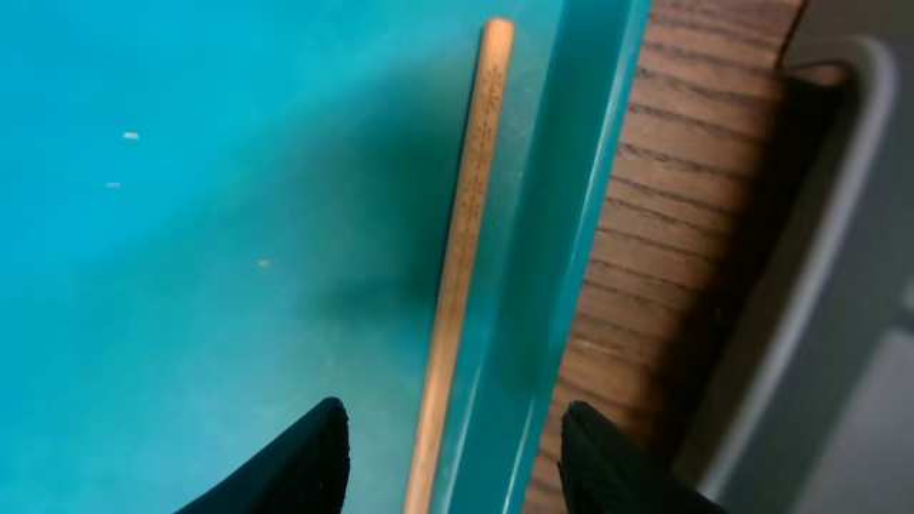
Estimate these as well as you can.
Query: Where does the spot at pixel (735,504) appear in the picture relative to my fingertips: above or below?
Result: below
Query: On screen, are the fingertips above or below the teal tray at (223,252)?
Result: below
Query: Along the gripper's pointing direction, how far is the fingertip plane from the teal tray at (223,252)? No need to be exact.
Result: 4 cm
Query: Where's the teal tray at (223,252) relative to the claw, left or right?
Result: left
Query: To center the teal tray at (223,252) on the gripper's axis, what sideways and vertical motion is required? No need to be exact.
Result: left by 6 cm / up by 2 cm
